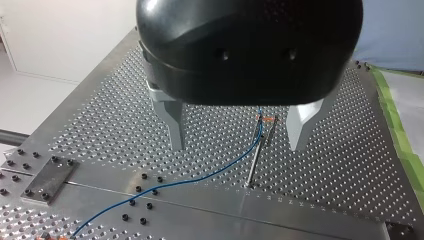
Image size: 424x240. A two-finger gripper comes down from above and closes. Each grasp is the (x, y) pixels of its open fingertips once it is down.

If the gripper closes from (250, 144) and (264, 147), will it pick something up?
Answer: Yes

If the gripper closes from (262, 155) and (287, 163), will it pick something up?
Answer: No

